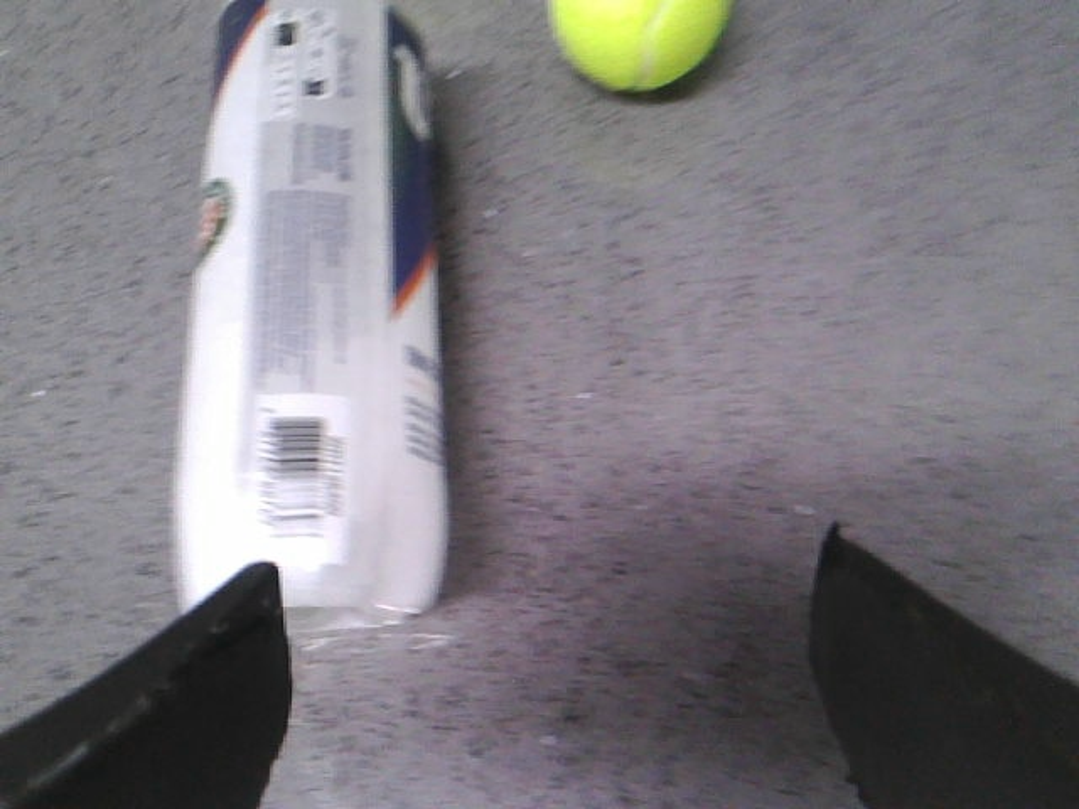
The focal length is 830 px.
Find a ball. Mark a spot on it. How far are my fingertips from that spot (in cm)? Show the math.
Where the fingertips would meet: at (555, 612), depth ≈ 11.7 cm
Ball: at (634, 46), depth ≈ 30.4 cm
Forward = object depth − fingertip depth = 30.4 − 11.7 = 18.7 cm
Right of the fingertips ≈ 3.4 cm
Down from the fingertips ≈ -15.5 cm
Total distance = √(forward² + right² + down²) = √(18.7² + 3.4² + (-15.5)²) = 24.5 cm
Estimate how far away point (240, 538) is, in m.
0.21
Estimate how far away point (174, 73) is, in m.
0.36
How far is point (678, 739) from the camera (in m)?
0.25
